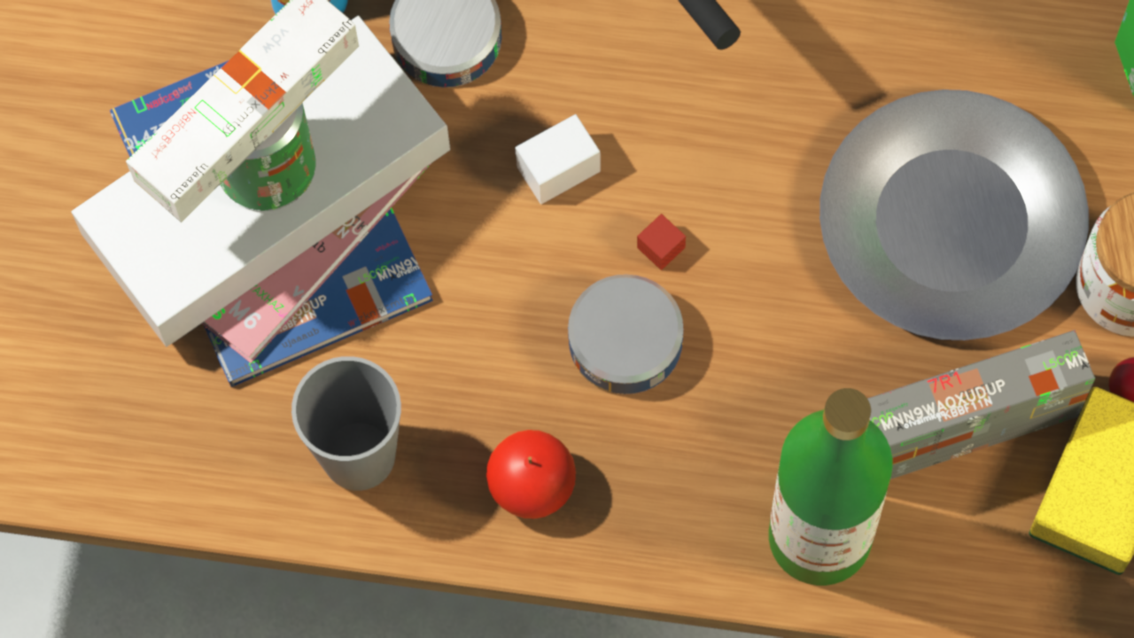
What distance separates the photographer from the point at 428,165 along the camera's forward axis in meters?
2.449

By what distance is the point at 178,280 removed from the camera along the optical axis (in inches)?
92.72

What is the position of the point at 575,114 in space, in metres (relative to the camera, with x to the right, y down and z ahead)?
(0.006, -0.154, 2.432)

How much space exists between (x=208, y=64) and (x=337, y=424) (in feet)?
1.034

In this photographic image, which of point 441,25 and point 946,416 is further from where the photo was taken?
point 441,25

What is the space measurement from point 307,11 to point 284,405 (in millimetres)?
315

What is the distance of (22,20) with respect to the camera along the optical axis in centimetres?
251.0

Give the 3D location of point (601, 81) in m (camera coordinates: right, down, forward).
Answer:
(0.026, -0.182, 2.486)

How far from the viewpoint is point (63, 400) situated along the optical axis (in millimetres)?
2407

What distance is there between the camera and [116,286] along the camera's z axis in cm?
243.6

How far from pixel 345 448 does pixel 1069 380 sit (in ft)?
1.743

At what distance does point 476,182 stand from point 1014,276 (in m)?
0.412

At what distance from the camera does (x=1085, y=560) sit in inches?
92.62

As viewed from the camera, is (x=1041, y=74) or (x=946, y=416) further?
(x=1041, y=74)

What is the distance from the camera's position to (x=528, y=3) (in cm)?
250.9

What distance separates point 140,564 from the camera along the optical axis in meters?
3.114

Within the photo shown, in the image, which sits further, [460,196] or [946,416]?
[460,196]
